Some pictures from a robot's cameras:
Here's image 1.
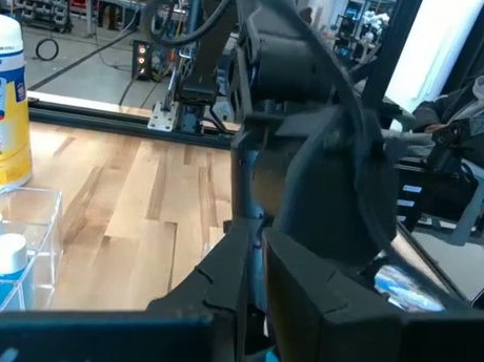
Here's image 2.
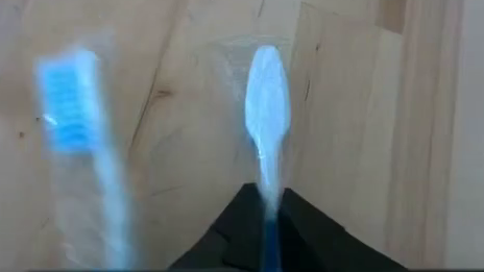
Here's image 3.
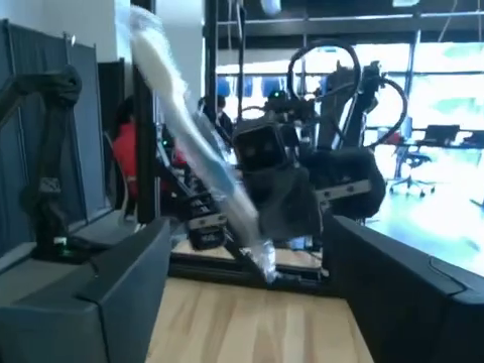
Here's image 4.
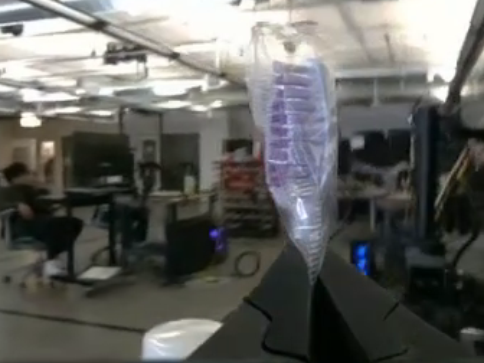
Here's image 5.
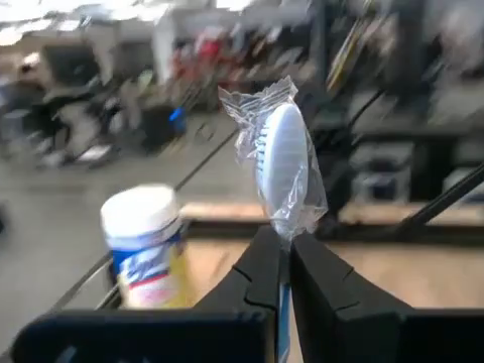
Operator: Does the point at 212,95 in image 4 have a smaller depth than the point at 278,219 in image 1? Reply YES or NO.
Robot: NO
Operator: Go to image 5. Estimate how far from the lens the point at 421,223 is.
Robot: 0.643 meters
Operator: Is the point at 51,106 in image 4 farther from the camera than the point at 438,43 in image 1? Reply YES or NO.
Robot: YES
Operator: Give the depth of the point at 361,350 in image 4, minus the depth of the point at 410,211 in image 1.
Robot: -0.775 meters
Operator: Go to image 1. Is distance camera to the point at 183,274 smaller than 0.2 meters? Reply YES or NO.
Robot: NO
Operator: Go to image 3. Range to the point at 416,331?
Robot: 0.069 meters
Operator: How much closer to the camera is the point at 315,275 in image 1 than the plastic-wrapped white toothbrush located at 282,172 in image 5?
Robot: 0.036 meters
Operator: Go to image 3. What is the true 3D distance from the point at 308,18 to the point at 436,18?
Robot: 1.402 meters
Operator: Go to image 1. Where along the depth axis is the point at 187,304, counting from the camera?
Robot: 0.060 meters
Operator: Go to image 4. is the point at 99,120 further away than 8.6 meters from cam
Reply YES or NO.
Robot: NO
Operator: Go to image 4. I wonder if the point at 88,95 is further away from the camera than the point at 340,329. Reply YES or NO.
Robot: YES
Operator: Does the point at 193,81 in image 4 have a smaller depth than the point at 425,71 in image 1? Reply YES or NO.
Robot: NO
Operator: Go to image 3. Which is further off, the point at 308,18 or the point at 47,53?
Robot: the point at 308,18
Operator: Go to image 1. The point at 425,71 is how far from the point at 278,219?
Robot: 4.245 meters
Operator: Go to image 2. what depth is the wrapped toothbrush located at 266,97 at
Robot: 0.106 meters
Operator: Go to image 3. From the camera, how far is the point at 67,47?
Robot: 2.944 meters
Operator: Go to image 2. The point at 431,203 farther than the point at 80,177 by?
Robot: 0.021 meters
